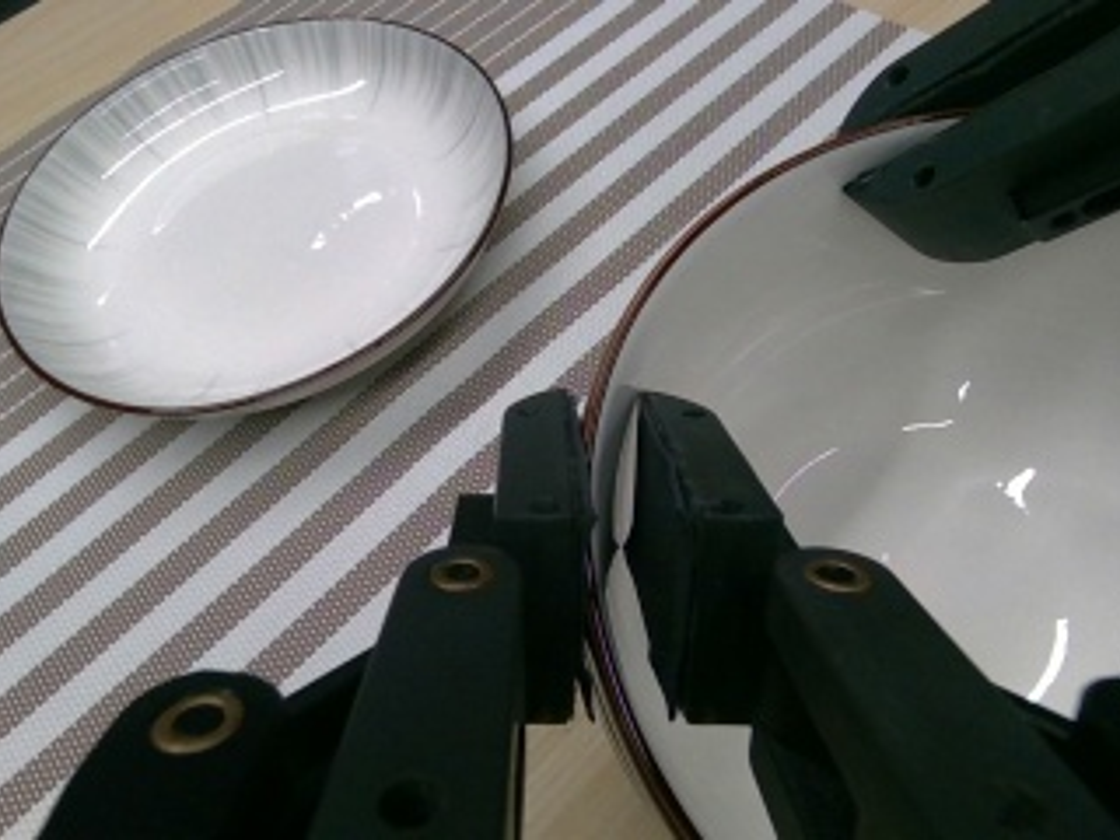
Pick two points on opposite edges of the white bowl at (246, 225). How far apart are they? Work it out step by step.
True size ≈ 17.6 cm
Edge pixels: (12, 341), (497, 98)
Size in pixels = sqrt((497 - 12)^2 + (341 - 98)^2) = 542 px
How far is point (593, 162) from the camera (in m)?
0.286
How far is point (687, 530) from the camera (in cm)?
7.2
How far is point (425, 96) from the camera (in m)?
0.292
